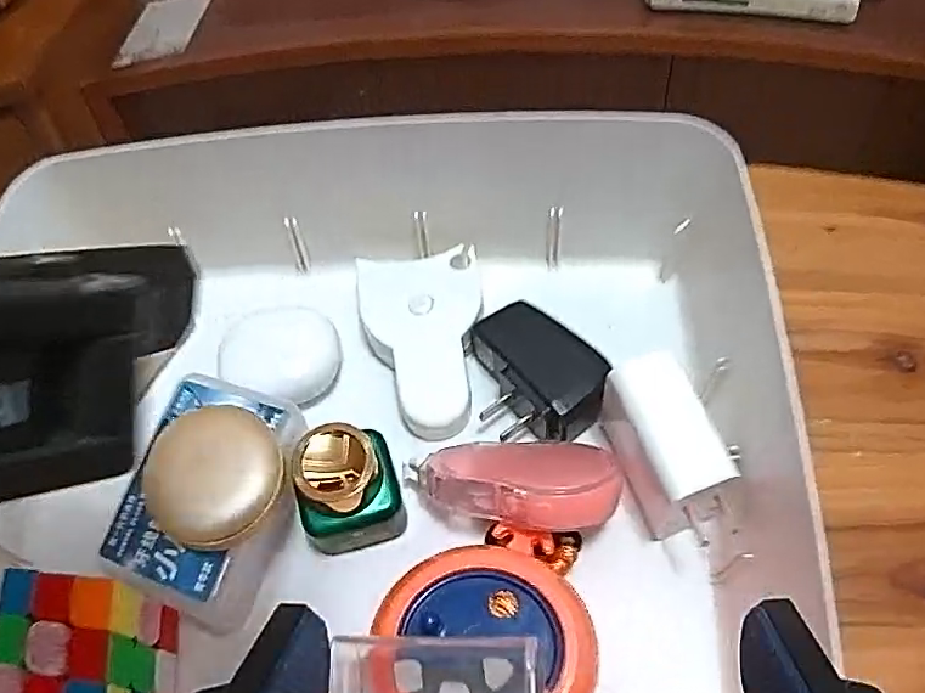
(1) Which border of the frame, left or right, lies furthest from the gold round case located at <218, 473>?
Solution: Right
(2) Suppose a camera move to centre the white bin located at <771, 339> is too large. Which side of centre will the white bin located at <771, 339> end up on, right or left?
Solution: Left
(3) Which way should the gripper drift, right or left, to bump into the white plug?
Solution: Right
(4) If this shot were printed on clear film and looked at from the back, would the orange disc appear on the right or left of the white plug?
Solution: Right
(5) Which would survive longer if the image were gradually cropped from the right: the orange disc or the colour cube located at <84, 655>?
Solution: The colour cube
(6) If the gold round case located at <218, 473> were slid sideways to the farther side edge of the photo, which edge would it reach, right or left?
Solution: Right
